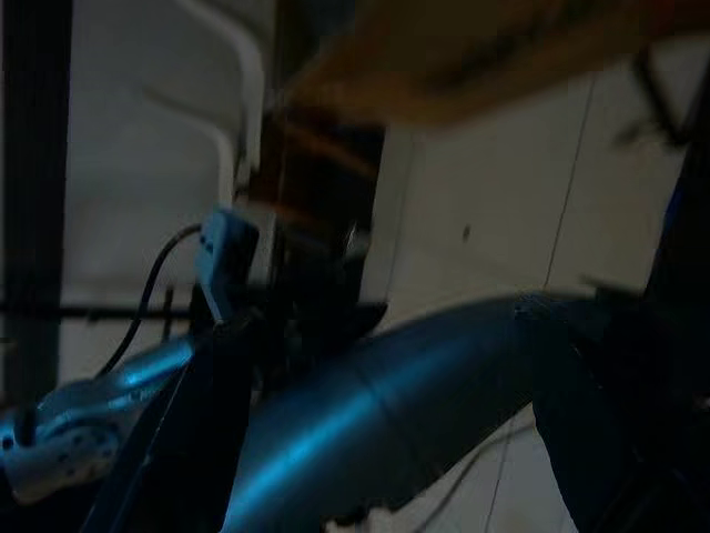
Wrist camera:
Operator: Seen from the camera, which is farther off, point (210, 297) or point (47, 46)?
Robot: point (47, 46)
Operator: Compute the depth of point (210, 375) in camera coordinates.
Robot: 8.2 centimetres
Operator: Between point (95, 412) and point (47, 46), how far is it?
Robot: 87.3 centimetres
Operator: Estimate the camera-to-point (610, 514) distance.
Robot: 6.8 centimetres
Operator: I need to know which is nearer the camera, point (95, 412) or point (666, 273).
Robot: point (95, 412)
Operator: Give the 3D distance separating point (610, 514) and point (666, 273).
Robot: 54.5 centimetres
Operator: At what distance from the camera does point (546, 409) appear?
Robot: 8.9 centimetres
